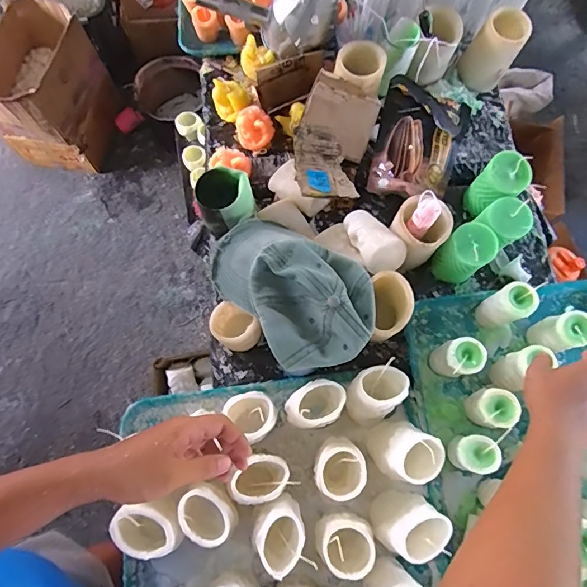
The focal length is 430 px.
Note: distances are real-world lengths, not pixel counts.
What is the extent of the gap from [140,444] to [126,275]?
110.7 cm

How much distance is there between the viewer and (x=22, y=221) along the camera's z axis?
144.1cm

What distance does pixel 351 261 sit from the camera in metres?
0.626

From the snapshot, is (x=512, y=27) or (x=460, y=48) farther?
(x=460, y=48)

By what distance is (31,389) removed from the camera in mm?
1316

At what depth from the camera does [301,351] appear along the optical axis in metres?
0.563

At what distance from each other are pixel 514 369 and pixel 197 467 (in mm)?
460

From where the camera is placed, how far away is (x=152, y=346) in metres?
1.361

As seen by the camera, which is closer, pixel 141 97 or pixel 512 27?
pixel 512 27

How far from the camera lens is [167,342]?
136.3 cm

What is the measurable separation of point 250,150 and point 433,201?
1.154 feet

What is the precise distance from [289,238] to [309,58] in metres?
0.348

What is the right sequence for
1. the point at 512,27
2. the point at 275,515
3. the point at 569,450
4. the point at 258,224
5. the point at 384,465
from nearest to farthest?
the point at 569,450 → the point at 275,515 → the point at 384,465 → the point at 258,224 → the point at 512,27

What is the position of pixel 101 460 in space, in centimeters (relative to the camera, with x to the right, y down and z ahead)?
(-17.2, 15.0, 38.6)

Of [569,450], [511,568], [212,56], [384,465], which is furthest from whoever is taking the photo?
[212,56]

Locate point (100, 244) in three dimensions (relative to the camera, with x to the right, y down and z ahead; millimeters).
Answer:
(-642, -162, 1434)

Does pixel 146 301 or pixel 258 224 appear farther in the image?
pixel 146 301

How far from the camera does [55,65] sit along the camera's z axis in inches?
47.59

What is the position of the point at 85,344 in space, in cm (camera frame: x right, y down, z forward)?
(-64.7, 15.9, 134.4)

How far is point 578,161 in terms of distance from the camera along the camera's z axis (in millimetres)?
1585

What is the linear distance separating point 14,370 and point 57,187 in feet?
2.055

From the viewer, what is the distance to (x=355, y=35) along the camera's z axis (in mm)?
776

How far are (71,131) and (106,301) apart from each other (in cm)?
53.1
